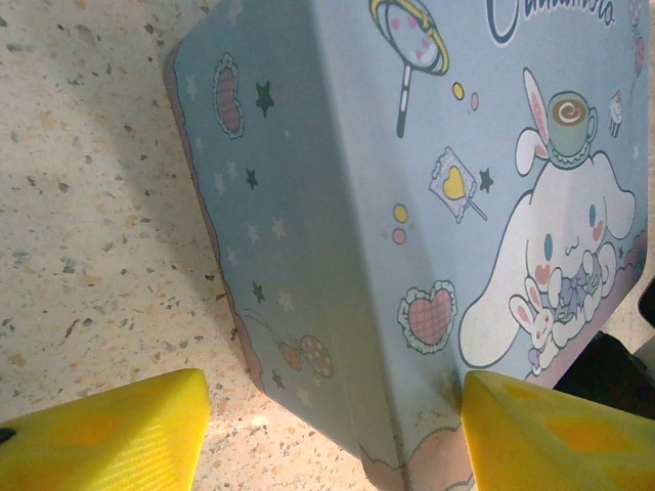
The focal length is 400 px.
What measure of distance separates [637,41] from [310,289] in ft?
0.53

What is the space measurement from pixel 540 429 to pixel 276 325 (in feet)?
0.22

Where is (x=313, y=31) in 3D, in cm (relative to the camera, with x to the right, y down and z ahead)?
(-0.2, -3.3, 6.1)

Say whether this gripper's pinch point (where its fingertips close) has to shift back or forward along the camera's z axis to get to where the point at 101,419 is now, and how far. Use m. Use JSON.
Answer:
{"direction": "back", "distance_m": 0.024}

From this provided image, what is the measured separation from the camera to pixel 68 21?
102 mm

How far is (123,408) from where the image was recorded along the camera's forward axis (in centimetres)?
7.1

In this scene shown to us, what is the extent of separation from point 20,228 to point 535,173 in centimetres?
13.3

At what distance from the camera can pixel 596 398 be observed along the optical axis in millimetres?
179

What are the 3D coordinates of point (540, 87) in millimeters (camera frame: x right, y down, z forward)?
(56, -42, 104)

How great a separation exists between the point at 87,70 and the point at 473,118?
0.10 metres

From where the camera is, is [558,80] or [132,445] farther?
[558,80]

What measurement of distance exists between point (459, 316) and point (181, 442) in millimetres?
64

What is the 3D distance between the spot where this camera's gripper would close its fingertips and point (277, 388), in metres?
0.04

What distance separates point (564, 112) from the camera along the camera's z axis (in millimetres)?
114

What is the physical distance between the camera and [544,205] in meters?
0.11

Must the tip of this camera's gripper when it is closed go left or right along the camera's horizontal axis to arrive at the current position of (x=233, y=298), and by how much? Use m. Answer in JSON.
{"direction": "left", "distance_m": 0.031}

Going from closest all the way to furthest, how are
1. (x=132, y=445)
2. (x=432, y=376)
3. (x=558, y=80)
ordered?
(x=132, y=445) < (x=432, y=376) < (x=558, y=80)

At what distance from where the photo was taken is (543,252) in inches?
4.45

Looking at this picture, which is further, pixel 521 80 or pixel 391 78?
pixel 521 80

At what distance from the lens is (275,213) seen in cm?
8.8

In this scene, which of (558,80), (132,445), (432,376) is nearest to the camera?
(132,445)

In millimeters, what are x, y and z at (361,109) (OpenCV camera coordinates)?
(6, -22, 66)

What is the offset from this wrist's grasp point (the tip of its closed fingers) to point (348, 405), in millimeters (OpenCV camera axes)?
(4, 3, -2)

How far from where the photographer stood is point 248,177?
0.305ft

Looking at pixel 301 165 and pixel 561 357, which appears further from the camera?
pixel 561 357

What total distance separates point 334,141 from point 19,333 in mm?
94

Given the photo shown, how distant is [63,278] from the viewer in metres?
0.10
